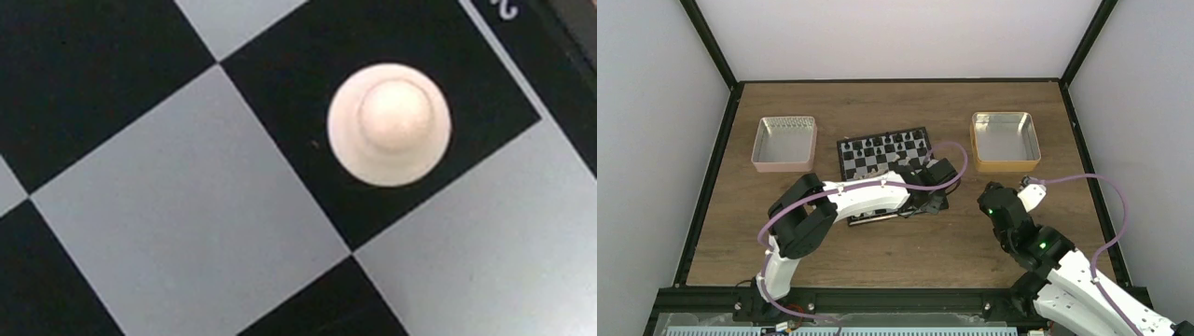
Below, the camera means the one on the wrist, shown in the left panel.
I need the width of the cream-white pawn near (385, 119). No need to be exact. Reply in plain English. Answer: Just about 16 mm.
